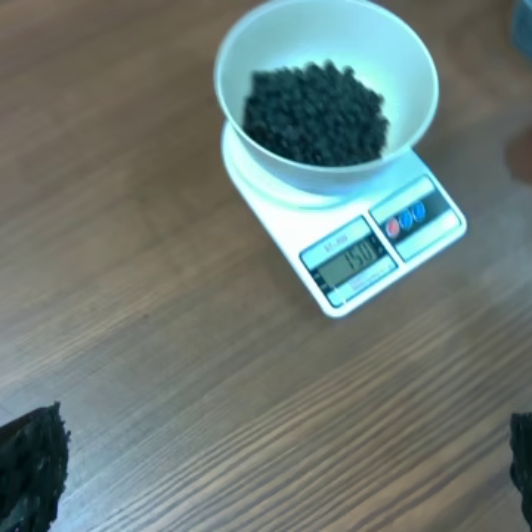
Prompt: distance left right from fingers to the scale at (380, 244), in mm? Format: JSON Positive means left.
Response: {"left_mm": -68}

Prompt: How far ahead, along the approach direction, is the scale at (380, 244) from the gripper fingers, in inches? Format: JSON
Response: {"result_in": 11.9}

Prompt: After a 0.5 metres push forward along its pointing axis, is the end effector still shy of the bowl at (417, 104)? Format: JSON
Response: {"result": false}

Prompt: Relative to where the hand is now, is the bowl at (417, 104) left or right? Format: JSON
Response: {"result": "right"}

